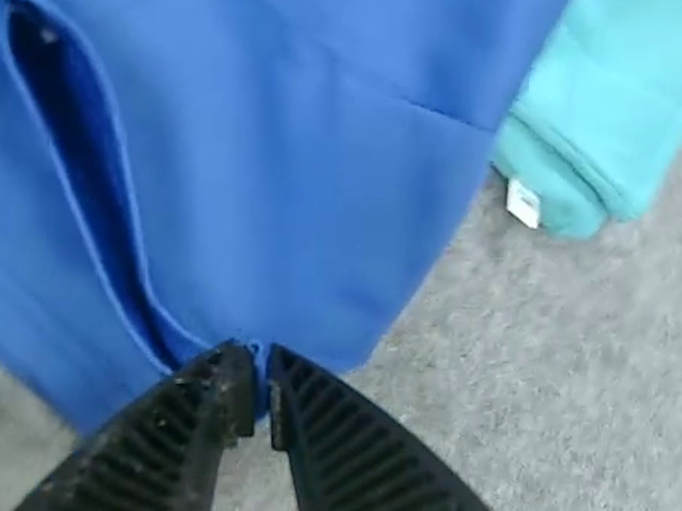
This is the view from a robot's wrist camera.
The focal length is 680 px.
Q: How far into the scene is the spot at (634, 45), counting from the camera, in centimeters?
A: 26.5cm
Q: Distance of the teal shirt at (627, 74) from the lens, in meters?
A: 0.265m
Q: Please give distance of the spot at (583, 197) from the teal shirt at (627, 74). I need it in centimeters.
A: 4.9cm
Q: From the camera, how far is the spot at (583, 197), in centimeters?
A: 26.3cm
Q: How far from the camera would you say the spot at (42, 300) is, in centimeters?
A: 17.6cm
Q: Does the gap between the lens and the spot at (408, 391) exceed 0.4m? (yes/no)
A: no
